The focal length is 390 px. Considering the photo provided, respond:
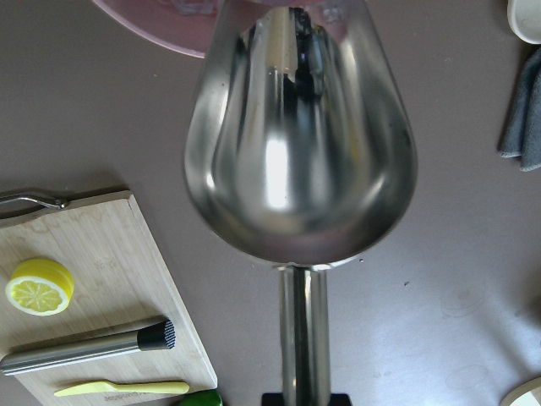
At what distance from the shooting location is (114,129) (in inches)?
13.43

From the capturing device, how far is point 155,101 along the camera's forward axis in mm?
331

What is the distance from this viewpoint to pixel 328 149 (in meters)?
0.118

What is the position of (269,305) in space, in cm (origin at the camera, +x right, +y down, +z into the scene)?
(-0.3, 12.9, 48.4)

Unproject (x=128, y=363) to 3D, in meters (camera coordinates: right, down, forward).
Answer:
(-0.183, 0.206, 0.497)

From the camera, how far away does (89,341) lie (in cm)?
44.9

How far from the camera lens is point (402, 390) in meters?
0.623

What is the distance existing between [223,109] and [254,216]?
36 mm

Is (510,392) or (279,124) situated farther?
(510,392)

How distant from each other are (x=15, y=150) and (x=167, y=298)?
211 mm

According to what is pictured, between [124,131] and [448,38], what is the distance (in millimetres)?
285

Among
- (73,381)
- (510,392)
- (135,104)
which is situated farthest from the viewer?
(510,392)

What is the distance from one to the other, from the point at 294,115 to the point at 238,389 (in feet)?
1.834

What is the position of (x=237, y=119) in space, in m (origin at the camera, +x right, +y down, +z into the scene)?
(-0.011, -0.026, 0.122)

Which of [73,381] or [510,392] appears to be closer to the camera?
[73,381]

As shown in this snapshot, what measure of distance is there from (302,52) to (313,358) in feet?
0.292

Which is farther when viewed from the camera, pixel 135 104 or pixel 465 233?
pixel 465 233

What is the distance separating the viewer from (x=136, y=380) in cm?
51.8

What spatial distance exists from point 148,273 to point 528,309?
1.648 ft

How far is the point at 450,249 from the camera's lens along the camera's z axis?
458 mm

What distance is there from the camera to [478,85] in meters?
0.348

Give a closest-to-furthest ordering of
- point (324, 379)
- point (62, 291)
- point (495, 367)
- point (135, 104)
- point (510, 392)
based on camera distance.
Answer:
1. point (324, 379)
2. point (135, 104)
3. point (62, 291)
4. point (495, 367)
5. point (510, 392)

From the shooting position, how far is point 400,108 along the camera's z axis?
13.3 cm
